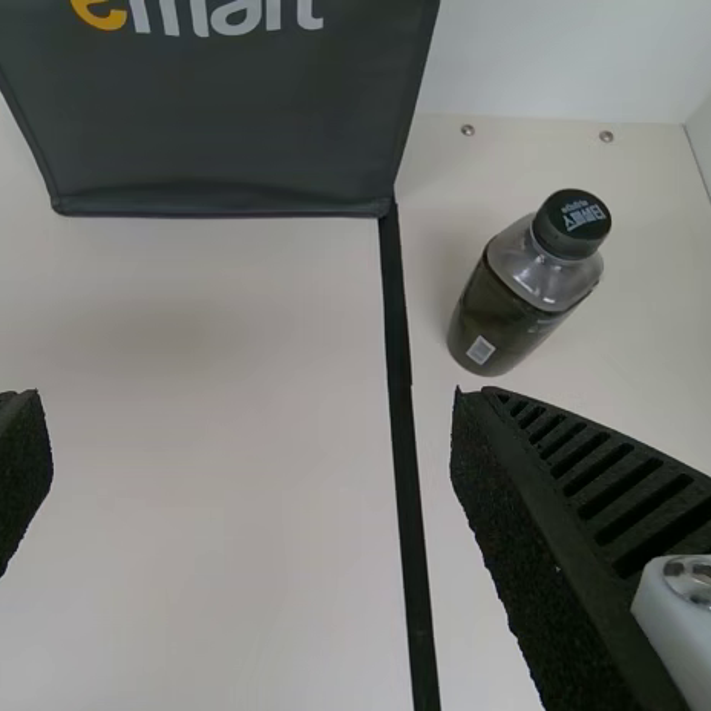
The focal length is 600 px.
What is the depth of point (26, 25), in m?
0.364
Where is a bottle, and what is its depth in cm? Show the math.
Pixel: (526, 285)
Opposite edges: (488, 242), (566, 317)
Span in pixels = √((566 − 488)² + (317 − 242)²) = 108 px
Actual span ≈ 6.9 cm
Distance from the camera = focal length × actual span / span in pixels = 600 × 6.9 / 108 = 38.3 cm
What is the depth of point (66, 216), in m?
0.526
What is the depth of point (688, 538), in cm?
7.3
